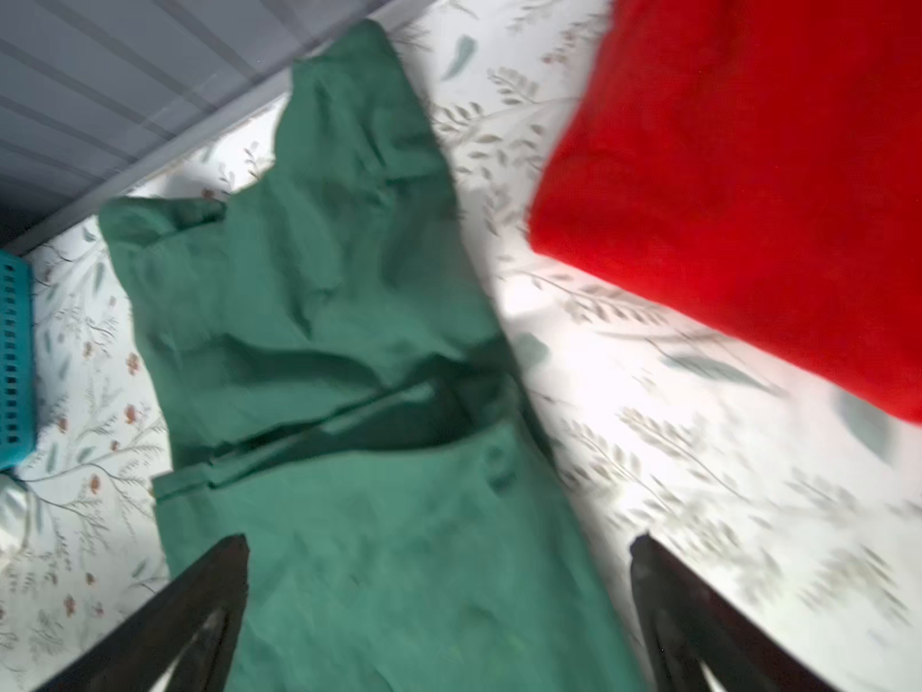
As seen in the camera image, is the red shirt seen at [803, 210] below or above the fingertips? In the camera image, the red shirt seen at [803, 210] is above the fingertips.
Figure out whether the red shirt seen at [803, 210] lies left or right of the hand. Going by the photo, right.
